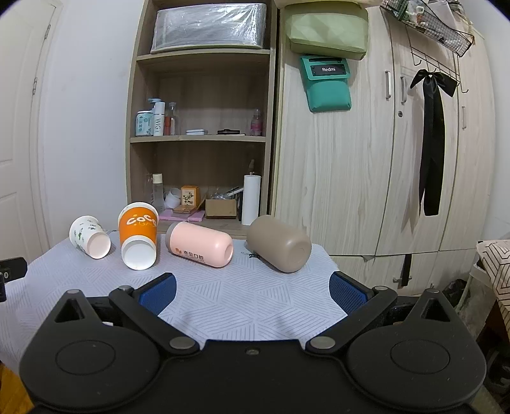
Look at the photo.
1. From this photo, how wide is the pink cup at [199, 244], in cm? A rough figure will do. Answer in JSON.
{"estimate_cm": 6}
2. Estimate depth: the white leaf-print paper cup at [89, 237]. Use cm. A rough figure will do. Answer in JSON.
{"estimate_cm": 34}
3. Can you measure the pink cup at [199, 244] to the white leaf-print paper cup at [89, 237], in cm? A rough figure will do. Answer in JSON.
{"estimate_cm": 20}
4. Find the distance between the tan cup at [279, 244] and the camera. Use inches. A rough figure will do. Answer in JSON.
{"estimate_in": 15}
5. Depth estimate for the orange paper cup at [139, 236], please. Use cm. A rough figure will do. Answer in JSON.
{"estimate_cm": 35}
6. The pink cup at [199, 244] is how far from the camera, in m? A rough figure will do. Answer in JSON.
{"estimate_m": 0.38}
